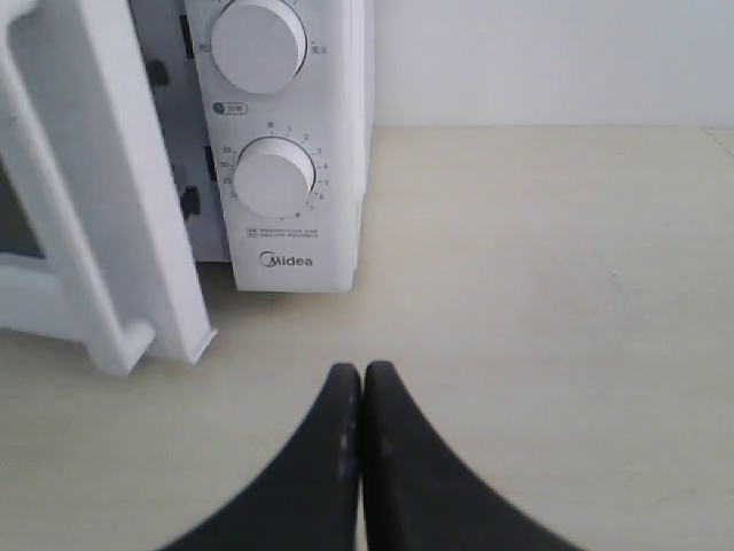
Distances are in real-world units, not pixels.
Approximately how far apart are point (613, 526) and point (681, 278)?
227mm

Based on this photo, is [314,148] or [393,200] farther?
[393,200]

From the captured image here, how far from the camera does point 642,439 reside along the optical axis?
315 millimetres

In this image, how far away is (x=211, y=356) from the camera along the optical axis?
1.207ft

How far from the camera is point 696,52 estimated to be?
60.3 cm

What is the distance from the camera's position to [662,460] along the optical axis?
11.96 inches

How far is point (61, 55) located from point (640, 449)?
0.333 metres

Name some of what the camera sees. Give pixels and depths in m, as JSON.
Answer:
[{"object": "counter", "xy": [551, 287], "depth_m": 0.423}]

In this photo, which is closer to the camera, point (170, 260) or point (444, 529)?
point (444, 529)

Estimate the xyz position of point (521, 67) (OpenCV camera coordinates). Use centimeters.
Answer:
(17.1, -20.2, 62.3)

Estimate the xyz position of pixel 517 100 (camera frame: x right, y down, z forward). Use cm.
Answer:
(17.4, -17.2, 64.6)

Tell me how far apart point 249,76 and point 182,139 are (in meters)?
0.096

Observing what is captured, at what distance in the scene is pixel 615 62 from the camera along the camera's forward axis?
614mm

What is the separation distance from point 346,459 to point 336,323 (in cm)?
31.3

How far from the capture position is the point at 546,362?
1.188 ft

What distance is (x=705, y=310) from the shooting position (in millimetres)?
402

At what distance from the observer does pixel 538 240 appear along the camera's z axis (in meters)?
0.474
